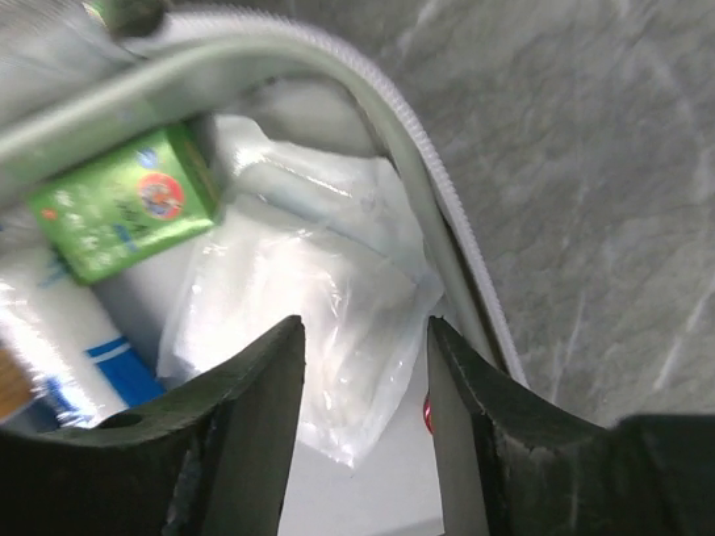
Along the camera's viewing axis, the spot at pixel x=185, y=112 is 16.1 cm out.
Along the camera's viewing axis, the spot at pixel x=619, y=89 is 17.8 cm out.
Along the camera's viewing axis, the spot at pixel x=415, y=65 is 17.8 cm out.
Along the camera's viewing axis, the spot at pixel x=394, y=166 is 17.6 cm out.
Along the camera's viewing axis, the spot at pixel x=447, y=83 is 18.0 cm out.
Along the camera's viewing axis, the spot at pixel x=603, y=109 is 18.0 cm out.
